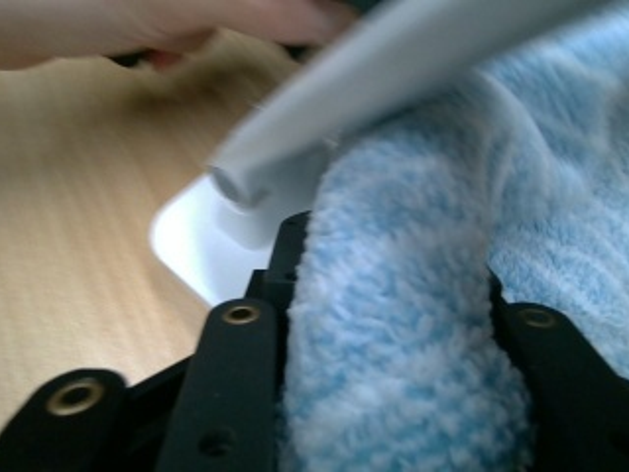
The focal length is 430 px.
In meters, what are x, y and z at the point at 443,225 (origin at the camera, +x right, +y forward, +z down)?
(0.023, 0.076, -0.002)

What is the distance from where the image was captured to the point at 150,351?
139 millimetres

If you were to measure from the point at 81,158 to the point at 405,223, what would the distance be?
6.45 inches

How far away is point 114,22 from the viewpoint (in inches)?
5.60

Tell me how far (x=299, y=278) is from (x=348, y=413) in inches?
1.04

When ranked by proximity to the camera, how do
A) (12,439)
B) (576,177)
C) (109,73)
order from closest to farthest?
(12,439) < (576,177) < (109,73)

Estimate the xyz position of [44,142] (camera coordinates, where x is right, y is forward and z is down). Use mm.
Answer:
(-119, 192, -41)

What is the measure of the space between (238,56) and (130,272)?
0.410 feet

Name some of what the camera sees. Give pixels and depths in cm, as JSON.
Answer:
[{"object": "cloth", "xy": [396, 376], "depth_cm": 6.2}]

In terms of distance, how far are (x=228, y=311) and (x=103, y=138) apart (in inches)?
5.93

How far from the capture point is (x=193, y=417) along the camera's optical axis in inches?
2.10

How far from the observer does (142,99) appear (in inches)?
8.03

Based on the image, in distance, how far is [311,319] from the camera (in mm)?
70

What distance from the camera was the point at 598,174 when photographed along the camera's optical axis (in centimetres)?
14.8

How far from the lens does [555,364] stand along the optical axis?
0.203ft

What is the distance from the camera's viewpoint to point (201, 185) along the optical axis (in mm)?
174

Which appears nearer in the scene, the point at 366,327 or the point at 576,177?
the point at 366,327

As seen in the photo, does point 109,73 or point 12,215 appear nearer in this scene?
point 12,215
